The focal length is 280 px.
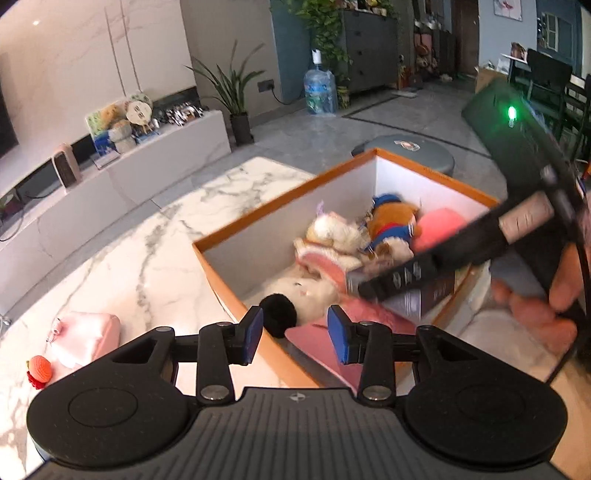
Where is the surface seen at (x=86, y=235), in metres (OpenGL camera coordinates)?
(-1.162, 0.068, -1.200)

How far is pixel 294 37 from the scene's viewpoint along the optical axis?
1.897 m

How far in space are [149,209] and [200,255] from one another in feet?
4.433

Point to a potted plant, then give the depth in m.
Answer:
[236, 96], 1.614 m

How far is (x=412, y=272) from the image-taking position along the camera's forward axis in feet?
0.480

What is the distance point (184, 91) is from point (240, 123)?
460 mm

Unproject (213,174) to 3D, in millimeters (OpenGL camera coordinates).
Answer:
(-492, 434, -1549)

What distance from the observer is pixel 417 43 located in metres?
3.319

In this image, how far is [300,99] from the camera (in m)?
2.307

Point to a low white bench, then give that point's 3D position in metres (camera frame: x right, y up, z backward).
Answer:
(166, 155), at (-0.751, 0.532, -1.411)

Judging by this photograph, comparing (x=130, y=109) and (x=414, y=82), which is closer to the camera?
(x=130, y=109)

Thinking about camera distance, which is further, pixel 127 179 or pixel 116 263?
pixel 127 179

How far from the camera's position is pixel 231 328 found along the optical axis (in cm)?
10.6

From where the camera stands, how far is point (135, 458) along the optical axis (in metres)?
0.034

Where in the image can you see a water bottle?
[320,92]

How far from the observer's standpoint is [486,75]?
2.593m

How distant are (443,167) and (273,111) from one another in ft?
6.357

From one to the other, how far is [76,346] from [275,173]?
0.511 meters

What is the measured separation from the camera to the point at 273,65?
193.3 centimetres

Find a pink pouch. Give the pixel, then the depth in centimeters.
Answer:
(85, 338), 27.2 centimeters

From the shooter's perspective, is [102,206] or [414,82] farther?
[414,82]

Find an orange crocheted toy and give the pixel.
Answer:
(39, 369)
